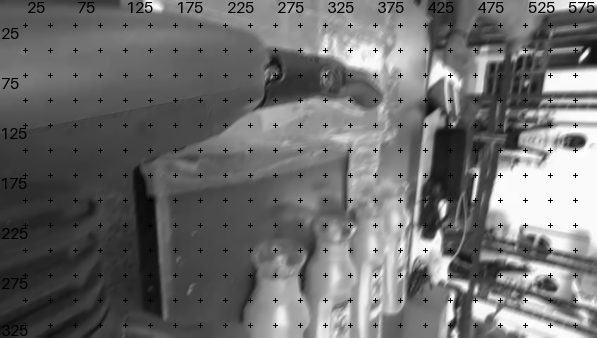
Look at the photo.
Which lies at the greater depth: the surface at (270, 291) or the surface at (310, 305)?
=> surface at (310, 305)
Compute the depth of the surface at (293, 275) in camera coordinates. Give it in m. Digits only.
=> 0.341
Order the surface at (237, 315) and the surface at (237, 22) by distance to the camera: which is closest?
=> surface at (237, 22)
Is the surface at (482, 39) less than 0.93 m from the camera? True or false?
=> false
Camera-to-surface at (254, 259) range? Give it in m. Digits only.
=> 0.337
